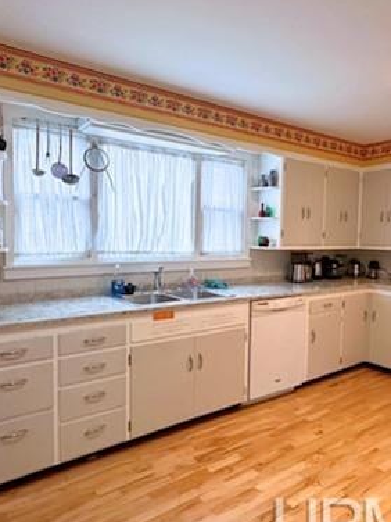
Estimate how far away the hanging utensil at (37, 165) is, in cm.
276.6
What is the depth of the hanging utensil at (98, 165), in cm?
301.4
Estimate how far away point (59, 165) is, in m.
2.854
